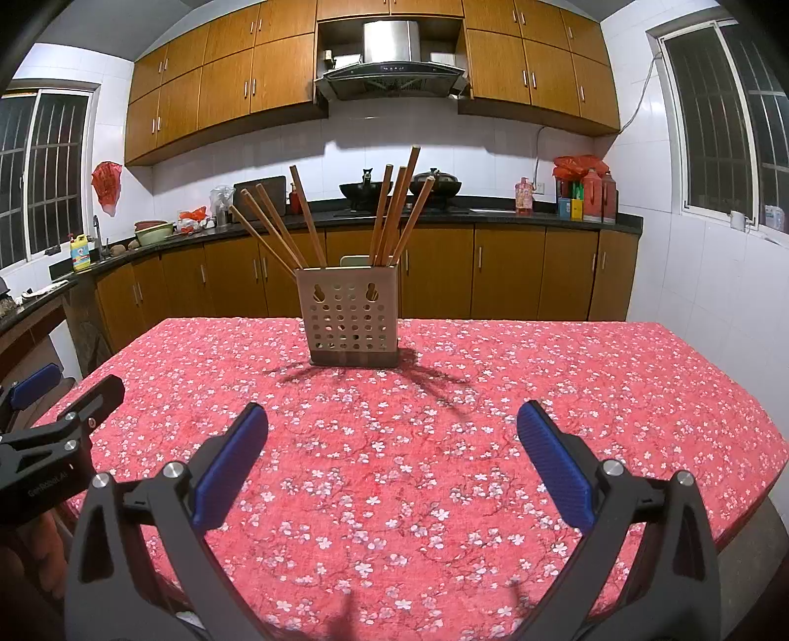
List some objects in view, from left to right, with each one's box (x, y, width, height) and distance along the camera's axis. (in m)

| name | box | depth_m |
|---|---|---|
| black cutting board | [233, 176, 54, 45] | 1.847 |
| black wok | [340, 169, 43, 42] | 1.569 |
| wooden chopstick | [373, 166, 33, 100] | 0.328 |
| clear plastic bottle | [515, 177, 18, 38] | 1.793 |
| red plastic bag | [554, 155, 56, 25] | 1.630 |
| red plastic jug | [583, 169, 20, 53] | 1.492 |
| red plastic jug | [602, 172, 15, 52] | 1.537 |

